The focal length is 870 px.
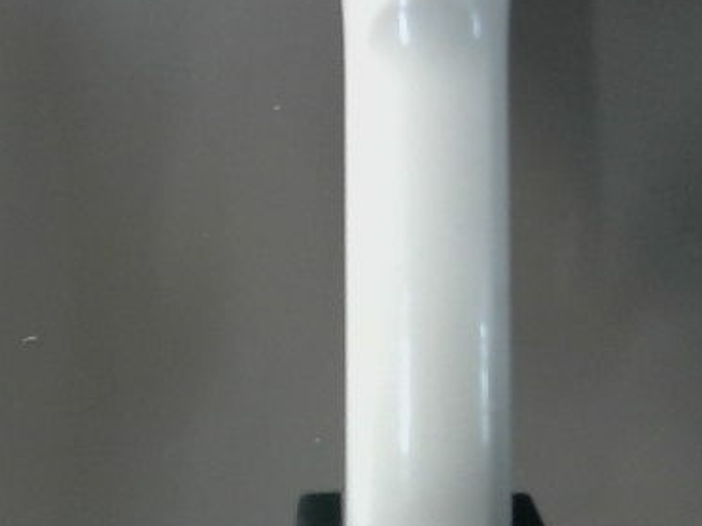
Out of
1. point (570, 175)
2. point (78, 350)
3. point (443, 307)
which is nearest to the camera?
point (443, 307)

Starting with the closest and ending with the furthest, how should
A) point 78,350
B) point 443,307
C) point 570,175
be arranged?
point 443,307, point 570,175, point 78,350

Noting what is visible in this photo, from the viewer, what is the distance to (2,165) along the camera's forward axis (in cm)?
19.1

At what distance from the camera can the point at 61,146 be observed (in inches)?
7.44

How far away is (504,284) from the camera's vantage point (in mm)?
133

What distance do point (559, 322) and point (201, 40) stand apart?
0.100 metres

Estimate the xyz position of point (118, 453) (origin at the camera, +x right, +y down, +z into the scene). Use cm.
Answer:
(-5.7, 4.6, 21.7)

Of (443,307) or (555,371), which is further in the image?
(555,371)

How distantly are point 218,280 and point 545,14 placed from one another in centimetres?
9.2

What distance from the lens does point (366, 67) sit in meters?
0.126

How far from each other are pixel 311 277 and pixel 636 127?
0.254ft

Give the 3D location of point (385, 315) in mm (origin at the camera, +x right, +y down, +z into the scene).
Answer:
(5, 8, 128)

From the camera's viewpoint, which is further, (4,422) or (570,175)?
(4,422)

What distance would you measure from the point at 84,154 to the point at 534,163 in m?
0.097

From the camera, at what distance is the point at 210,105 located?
18.4 centimetres

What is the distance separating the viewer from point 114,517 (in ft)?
0.733

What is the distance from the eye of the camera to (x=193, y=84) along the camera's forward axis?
18.3 cm

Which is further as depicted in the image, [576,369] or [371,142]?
[576,369]

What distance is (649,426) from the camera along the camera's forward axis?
208mm

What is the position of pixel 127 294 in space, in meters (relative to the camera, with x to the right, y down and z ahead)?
(-0.051, 0.007, 0.201)

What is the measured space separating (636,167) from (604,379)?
51mm

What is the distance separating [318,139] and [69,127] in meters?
0.054

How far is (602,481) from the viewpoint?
0.214m
